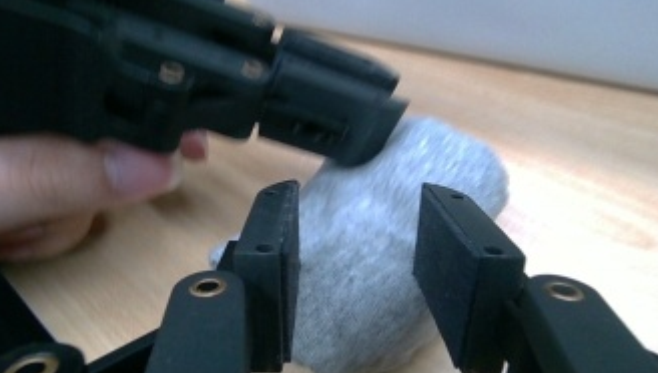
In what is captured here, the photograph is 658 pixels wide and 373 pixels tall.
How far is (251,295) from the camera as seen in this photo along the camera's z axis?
0.071m

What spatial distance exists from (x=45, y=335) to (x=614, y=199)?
7.98 inches

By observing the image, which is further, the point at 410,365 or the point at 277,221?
the point at 410,365

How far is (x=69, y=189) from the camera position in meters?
0.117

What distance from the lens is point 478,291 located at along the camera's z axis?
0.070 meters

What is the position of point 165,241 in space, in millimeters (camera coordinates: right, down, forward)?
(-64, 22, 168)

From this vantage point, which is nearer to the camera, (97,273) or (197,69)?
(197,69)

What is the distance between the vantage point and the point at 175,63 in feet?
0.332

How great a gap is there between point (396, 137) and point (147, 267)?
10.6 cm

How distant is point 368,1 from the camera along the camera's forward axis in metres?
0.205

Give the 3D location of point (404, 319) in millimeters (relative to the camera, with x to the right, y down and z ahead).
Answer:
(17, 30, 96)

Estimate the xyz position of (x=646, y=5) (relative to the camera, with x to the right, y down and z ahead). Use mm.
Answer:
(102, -58, 144)

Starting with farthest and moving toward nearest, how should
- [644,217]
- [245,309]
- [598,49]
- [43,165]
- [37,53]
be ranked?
[598,49], [644,217], [43,165], [37,53], [245,309]

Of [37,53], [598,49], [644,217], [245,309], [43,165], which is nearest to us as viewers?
[245,309]

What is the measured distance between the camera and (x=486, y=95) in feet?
0.606

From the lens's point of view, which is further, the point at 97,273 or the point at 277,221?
the point at 97,273

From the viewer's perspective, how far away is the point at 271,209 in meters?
0.086

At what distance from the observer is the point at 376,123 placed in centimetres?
12.1

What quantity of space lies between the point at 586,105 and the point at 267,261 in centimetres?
15.5

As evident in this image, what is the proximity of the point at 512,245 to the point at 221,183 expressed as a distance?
134 millimetres

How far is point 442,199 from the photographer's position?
0.089 metres

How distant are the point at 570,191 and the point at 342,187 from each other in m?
0.087
